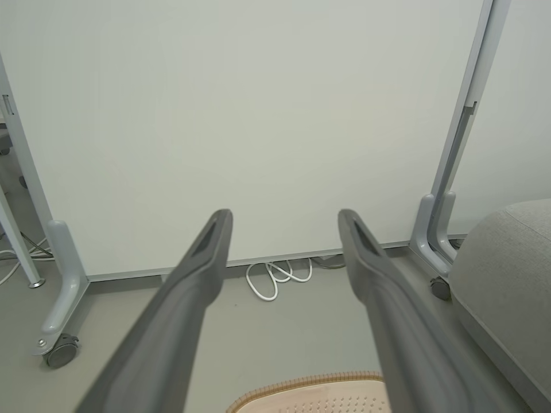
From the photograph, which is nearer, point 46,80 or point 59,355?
point 46,80

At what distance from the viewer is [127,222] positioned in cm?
67.4

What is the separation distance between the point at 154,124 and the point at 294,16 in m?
0.35

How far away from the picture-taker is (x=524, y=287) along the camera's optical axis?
446 millimetres

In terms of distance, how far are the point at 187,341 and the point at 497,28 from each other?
88.2 cm

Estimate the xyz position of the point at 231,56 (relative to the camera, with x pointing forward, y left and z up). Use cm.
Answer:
(54.5, 8.6, 29.5)

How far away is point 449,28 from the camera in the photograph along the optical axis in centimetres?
58.0

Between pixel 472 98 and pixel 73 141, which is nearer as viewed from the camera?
pixel 73 141

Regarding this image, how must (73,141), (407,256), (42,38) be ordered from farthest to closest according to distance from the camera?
(407,256) > (73,141) > (42,38)

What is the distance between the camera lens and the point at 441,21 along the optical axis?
0.57 m

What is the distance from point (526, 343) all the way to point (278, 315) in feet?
1.65

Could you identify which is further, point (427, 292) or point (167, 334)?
point (427, 292)

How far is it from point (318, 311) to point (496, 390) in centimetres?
40.2

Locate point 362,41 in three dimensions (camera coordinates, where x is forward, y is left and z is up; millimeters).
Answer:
(568, -183, 350)

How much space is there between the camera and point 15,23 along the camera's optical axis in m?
0.47

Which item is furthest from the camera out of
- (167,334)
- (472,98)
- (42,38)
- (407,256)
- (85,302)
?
(407,256)

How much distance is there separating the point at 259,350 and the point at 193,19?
685 millimetres

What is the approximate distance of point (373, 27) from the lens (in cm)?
55.7

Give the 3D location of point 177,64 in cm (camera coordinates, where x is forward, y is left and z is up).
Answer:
(53.7, 18.8, 27.3)

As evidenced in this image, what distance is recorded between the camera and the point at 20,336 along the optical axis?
659 mm

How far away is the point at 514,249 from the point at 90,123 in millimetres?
837

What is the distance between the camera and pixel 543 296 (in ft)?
1.36

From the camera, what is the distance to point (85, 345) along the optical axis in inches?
25.39
